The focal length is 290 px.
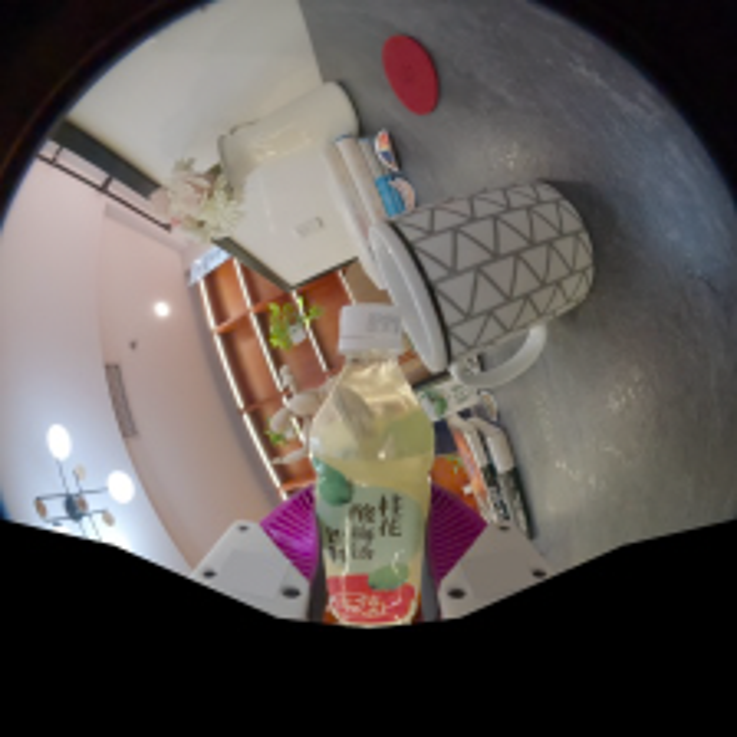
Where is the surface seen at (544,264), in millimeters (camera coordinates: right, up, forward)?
(78, 46, 106)

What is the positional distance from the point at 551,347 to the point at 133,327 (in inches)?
92.30

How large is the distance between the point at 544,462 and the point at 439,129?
13.36 inches

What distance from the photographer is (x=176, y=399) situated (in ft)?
5.978

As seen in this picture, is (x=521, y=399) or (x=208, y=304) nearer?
(x=521, y=399)

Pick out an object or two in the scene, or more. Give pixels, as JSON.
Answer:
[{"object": "red round coaster", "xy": [409, 67]}, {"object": "grey table", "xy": [560, 100]}]

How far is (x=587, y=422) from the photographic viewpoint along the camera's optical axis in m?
0.157

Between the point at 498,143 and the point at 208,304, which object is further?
the point at 208,304

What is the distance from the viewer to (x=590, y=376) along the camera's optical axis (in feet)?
0.460

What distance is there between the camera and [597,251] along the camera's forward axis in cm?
9.6

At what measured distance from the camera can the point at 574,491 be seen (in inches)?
7.74

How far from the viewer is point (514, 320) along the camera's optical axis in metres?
0.117

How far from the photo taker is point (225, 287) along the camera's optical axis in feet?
8.523

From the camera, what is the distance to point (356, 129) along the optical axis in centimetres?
33.6

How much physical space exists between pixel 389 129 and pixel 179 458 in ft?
6.986

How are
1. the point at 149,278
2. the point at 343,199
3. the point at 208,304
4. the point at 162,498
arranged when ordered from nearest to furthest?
the point at 343,199 < the point at 162,498 < the point at 149,278 < the point at 208,304

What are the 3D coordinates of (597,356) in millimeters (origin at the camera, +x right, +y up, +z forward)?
(133, 6, 128)

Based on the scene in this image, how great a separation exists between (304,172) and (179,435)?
1.927m
